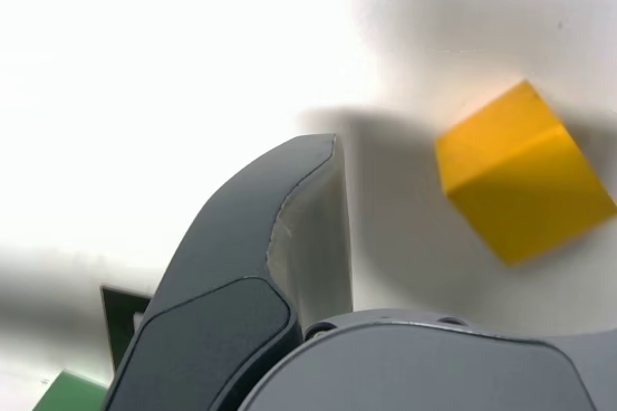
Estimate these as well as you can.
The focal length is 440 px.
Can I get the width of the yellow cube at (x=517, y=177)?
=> About 40mm.
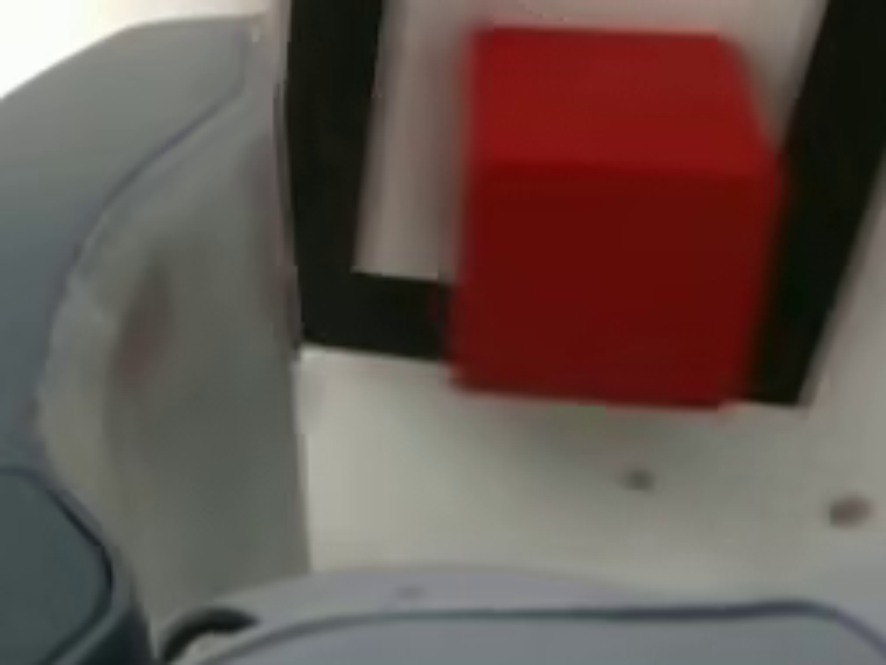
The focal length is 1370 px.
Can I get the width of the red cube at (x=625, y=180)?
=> About 40mm.
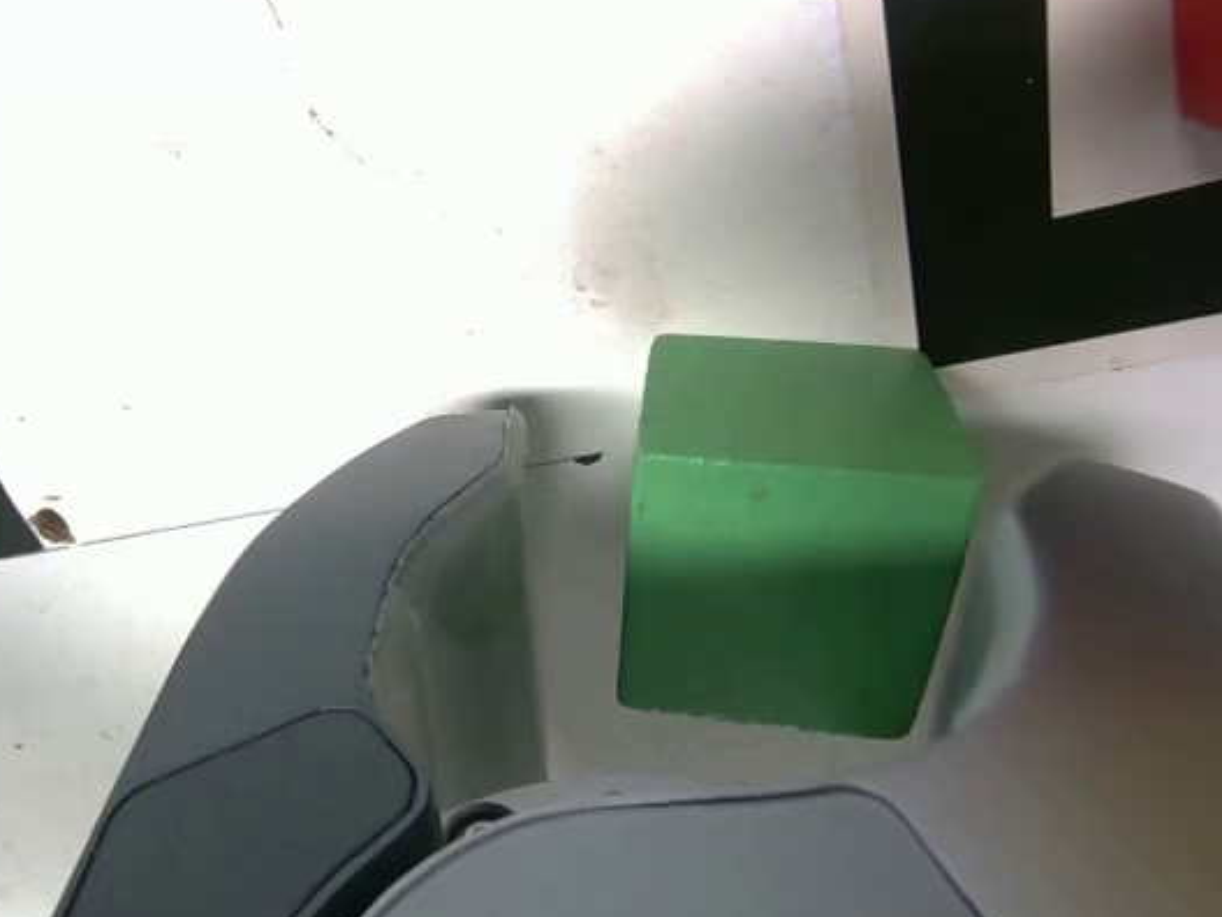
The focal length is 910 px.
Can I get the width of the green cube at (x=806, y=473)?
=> About 38mm.
